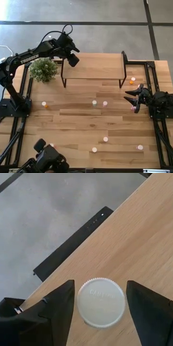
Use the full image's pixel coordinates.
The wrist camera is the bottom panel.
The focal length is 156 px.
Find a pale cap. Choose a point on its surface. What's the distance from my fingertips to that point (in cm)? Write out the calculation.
Where the fingertips would meet: pixel (103, 288), depth ≈ 11.0 cm
Pale cap: pixel (101, 303), depth ≈ 8.1 cm
Ahead = object depth - fingertip depth = 8.1 - 11.0 = -2.9 cm
Right of the fingertips ≈ -0.4 cm
Down from the fingertips ≈ 0.3 cm
Total distance = √(ahead² + right² + down²) = √((-2.9)² + (-0.4)² + 0.3²) = 2.9 cm
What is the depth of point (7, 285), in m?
1.161
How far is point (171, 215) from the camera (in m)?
0.155
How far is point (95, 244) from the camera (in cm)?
15.3
